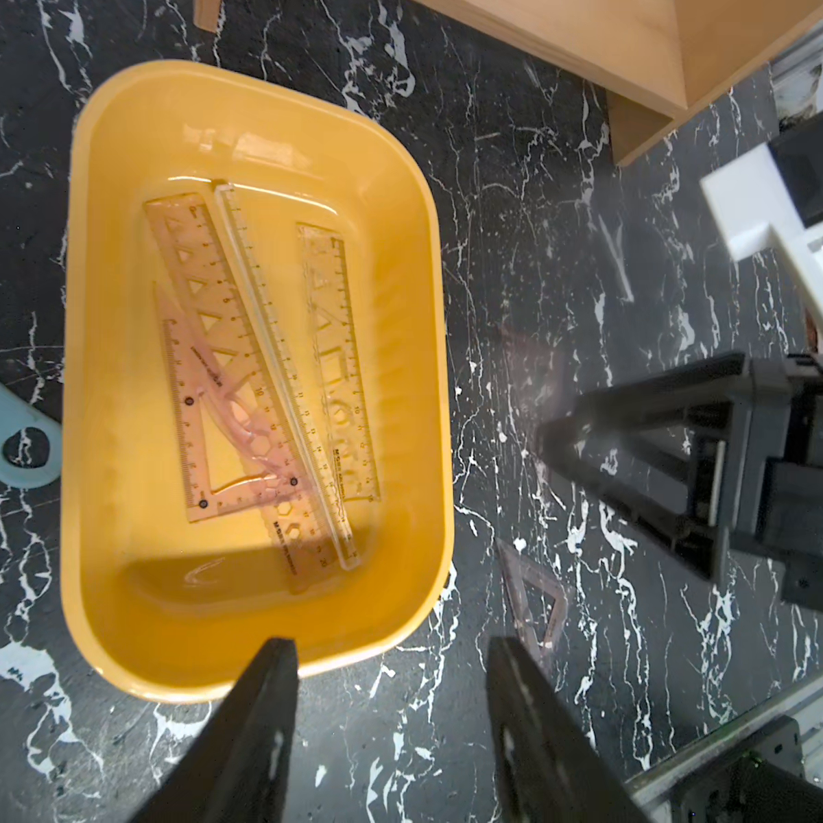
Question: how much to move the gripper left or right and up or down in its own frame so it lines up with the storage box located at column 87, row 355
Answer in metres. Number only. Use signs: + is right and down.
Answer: -0.116, -0.024

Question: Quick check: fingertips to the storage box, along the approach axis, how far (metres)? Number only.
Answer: 0.100

